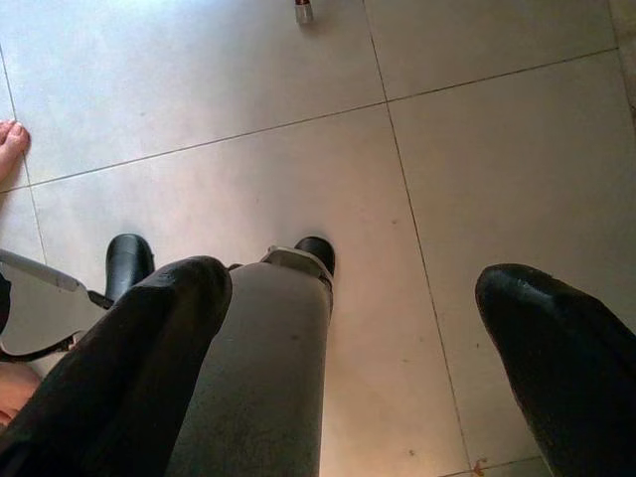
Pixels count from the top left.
- The point at x=417, y=434 or the point at x=507, y=350, which one's closer?
- The point at x=507, y=350
- I'd like to know the distance between the point at x=337, y=421 and the floor at x=299, y=119. (in cm)
- 46.3 centimeters
- What's the camera's distance to the floor at x=299, y=119 in cm?
- 59.7 centimeters
- What's the straight distance from the point at x=417, y=434 over to the point at x=507, y=350 in cm?
- 60.7 centimeters
- What's the camera-distance offset of the point at x=337, y=421 beyond the point at x=218, y=326 in cm?
- 51.6 centimeters
- Distance of the point at x=176, y=114 from the lens in cm?
- 60.6 centimeters
- In this photo, does the point at x=50, y=117 lie less than 150 centimeters from the point the shot was taken from?
- Yes
